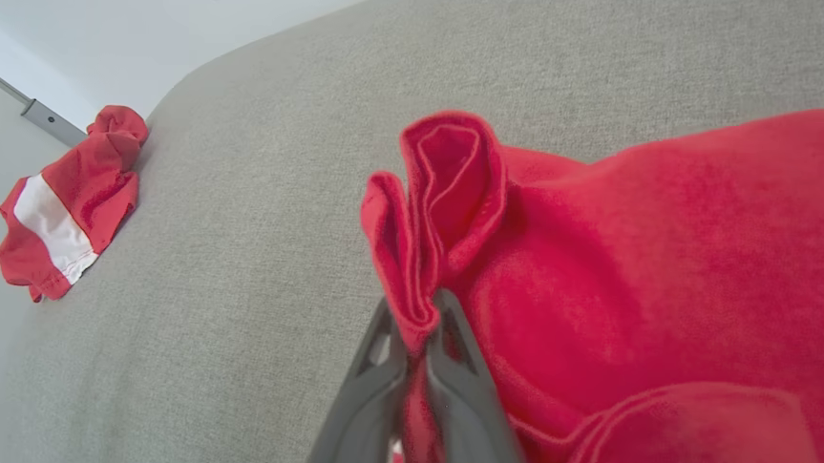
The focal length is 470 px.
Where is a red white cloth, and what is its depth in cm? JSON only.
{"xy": [72, 199], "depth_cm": 42.8}
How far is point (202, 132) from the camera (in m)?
0.422
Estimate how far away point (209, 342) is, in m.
0.278
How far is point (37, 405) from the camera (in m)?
0.368
